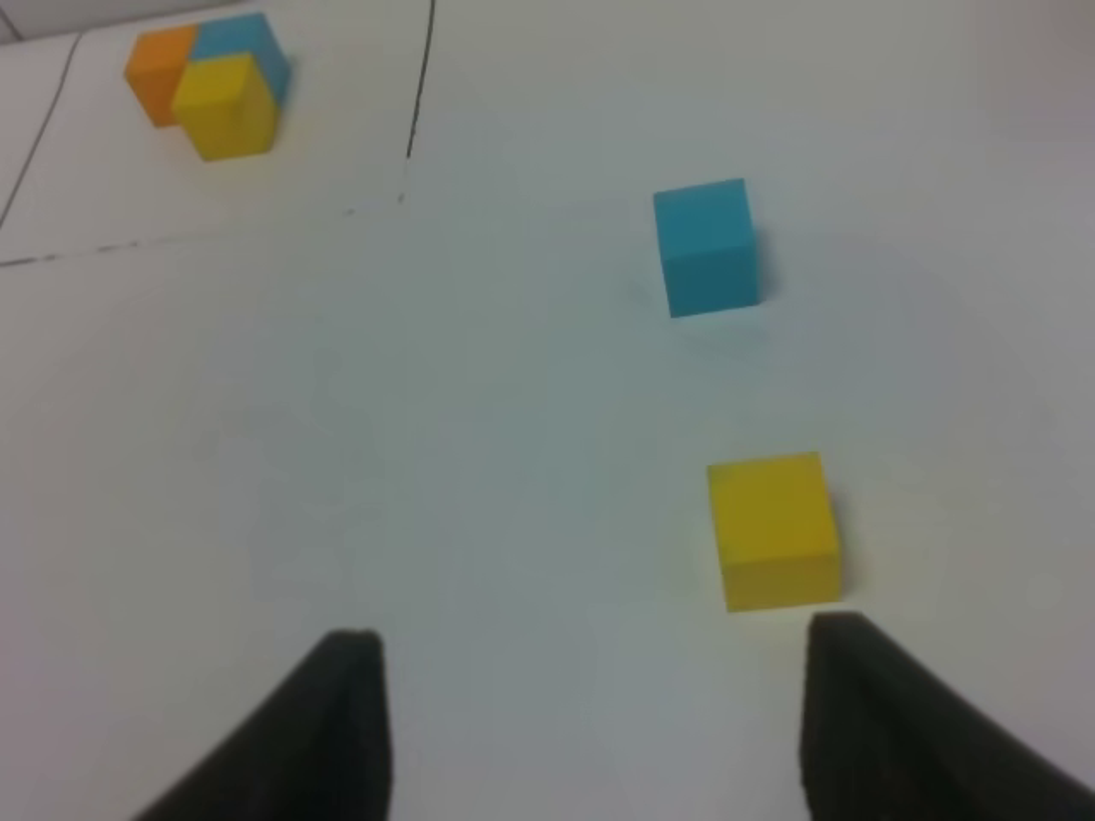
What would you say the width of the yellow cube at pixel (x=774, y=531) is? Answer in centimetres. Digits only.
4.0
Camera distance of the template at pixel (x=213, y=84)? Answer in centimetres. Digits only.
55.4
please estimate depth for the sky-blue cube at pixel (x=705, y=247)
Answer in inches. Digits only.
17.0
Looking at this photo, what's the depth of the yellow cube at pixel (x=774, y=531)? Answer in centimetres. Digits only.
35.5
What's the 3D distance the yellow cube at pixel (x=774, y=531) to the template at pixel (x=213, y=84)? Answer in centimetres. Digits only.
38.9
